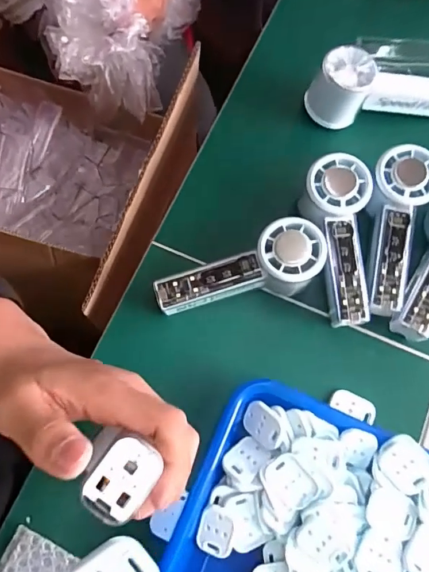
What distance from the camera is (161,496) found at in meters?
0.22

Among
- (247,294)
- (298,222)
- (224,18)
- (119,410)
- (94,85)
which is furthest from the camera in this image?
(224,18)

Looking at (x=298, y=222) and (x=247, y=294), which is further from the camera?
(x=247, y=294)

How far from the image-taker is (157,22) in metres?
0.62

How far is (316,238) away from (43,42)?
53.1cm

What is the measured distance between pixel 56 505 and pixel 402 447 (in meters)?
0.29

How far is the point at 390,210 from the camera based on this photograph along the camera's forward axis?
40.7 centimetres

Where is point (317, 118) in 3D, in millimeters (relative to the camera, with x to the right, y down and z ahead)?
(109, -178, 475)

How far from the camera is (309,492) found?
34.0cm

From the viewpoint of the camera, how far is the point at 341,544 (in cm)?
33.0

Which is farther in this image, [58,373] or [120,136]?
[120,136]

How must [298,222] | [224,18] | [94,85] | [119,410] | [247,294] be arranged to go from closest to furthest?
1. [119,410]
2. [298,222]
3. [247,294]
4. [94,85]
5. [224,18]

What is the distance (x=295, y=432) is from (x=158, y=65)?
0.56 meters

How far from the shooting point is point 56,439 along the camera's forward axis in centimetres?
20.5

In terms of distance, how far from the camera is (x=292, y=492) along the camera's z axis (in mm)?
341

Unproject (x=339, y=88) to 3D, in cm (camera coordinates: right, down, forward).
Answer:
(12.1, -19.0, 43.3)

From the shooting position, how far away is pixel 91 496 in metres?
0.21

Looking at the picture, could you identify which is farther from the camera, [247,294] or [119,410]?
[247,294]

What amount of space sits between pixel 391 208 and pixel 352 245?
50 millimetres

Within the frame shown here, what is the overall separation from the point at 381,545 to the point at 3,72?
0.81 meters

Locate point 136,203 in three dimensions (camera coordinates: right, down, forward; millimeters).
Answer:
(-83, -87, 467)

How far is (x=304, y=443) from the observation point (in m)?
0.35

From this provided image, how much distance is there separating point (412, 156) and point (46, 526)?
454 mm
